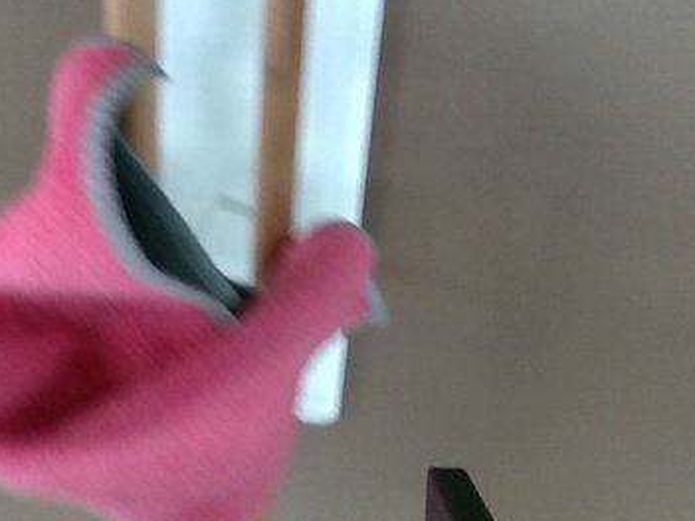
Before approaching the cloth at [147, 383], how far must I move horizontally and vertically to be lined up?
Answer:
1.8 cm left and 0.5 cm up.
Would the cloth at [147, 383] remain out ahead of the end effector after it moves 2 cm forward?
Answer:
Yes.
